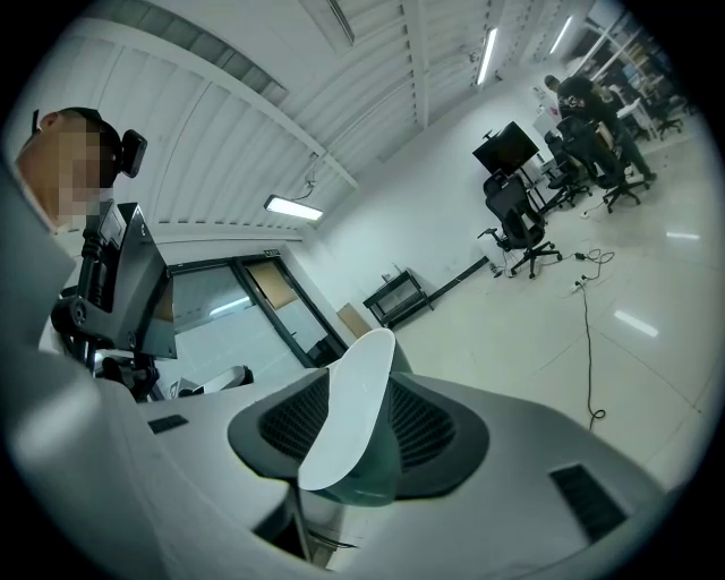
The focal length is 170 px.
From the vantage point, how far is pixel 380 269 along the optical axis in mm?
3386

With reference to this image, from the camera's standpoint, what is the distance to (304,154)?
1.859 metres

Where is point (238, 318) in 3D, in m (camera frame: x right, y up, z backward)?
(-1.578, -0.404, -1.952)

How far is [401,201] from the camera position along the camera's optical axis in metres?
2.946

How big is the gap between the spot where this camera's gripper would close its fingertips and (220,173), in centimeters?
227.2

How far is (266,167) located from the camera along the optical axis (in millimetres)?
1665

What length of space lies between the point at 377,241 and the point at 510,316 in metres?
2.536

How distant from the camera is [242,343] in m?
1.812

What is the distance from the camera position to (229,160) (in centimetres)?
125.3

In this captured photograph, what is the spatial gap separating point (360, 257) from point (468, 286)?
2.075 meters

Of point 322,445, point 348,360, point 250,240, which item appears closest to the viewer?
point 322,445

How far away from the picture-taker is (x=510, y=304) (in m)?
1.411

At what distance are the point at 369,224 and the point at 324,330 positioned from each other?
2175 millimetres

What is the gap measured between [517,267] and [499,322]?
2.880ft

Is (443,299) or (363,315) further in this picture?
(363,315)

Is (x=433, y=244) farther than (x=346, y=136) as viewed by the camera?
Yes

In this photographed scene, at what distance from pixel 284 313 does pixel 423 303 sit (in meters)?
2.493

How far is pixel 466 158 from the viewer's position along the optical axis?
2.373 metres

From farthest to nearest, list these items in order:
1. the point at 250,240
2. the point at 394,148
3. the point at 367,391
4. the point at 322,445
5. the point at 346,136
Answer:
the point at 394,148 → the point at 250,240 → the point at 346,136 → the point at 367,391 → the point at 322,445

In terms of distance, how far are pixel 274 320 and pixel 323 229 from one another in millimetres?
2198

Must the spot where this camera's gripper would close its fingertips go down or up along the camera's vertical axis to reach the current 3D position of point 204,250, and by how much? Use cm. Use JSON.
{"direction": "up", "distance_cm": 54.8}

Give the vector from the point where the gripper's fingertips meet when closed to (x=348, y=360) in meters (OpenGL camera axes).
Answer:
(-0.100, -0.656, -1.483)

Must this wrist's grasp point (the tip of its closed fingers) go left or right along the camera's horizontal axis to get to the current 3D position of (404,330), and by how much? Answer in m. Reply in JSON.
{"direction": "right", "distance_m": 0.816}

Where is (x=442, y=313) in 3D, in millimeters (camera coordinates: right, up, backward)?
(1270, -387, -2459)

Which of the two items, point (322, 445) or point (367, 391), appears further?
point (367, 391)

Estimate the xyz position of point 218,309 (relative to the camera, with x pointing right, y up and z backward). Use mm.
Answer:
(-1784, -276, -1799)

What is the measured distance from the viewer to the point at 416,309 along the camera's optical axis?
3.295 meters
